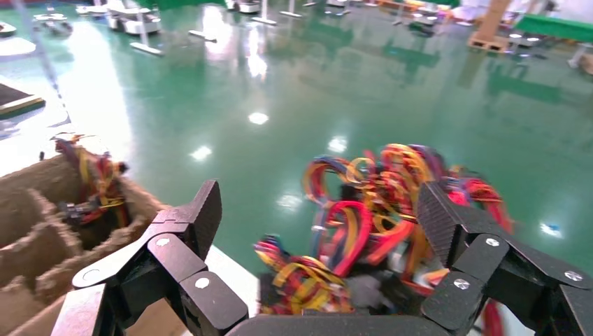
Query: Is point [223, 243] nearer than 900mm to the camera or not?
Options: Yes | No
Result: No
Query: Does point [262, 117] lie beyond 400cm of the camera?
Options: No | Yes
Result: No
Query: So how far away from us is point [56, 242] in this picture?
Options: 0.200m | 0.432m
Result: 0.432m
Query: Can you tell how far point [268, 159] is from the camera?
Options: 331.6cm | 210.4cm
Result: 210.4cm
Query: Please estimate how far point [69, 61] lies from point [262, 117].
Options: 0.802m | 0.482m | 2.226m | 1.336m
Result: 2.226m
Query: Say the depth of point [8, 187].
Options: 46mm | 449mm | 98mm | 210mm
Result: 449mm
